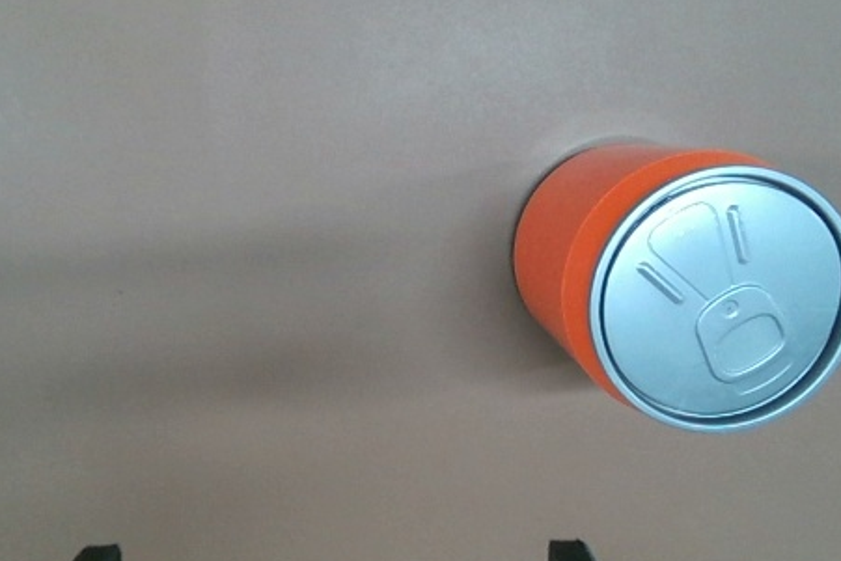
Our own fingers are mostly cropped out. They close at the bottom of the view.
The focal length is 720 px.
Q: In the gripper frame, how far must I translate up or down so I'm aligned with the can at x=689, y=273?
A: 39mm up.
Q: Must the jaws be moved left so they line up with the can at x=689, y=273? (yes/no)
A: No.
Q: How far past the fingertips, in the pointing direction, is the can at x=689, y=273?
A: 266mm.
